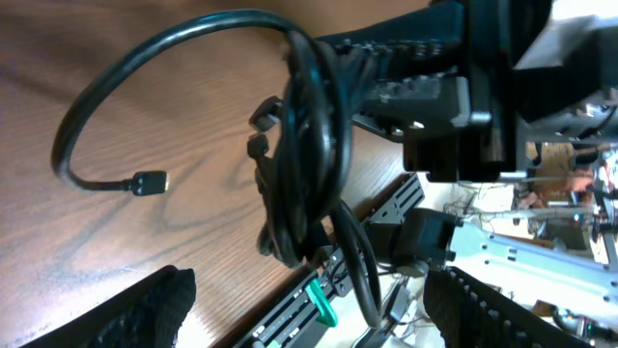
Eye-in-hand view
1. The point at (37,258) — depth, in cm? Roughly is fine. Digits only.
28
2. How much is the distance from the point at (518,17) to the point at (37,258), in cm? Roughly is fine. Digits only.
38
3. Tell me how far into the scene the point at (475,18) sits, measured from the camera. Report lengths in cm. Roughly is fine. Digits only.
13
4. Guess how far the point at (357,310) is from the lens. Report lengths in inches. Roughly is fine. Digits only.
20
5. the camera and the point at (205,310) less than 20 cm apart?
No
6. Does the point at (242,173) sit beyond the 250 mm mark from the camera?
Yes
